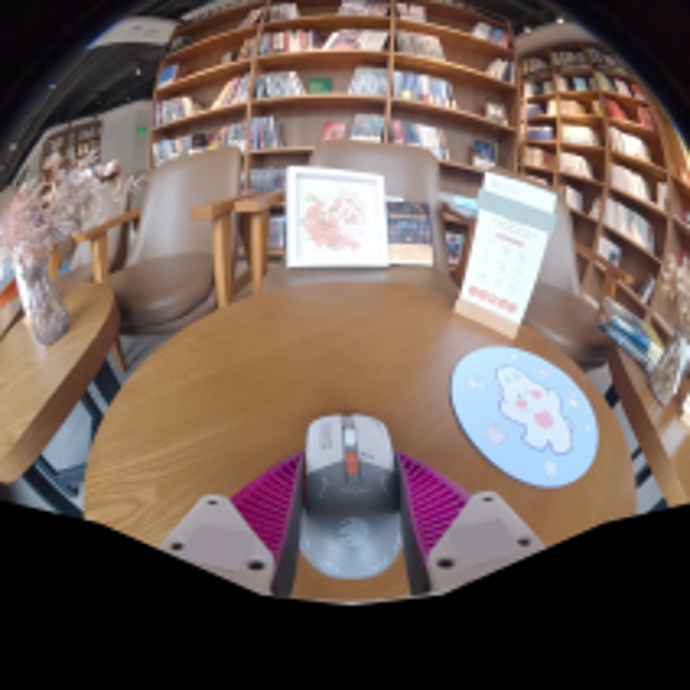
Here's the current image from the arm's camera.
Input: distance from camera to point (255, 200), in inches? Tell me briefly.
Output: Approximately 24.3 inches.
Input: Can you estimate how far point (255, 200) is from point (291, 375), in inches? Tell me briefly.
Output: About 21.3 inches.
Input: How far is point (450, 375) from me, looking through this camera, in inches? Tell me briefly.
Output: 11.5 inches.
Input: Let me know the depth of point (161, 301). Use inches. Answer in a sentence.
Output: The depth is 23.3 inches.
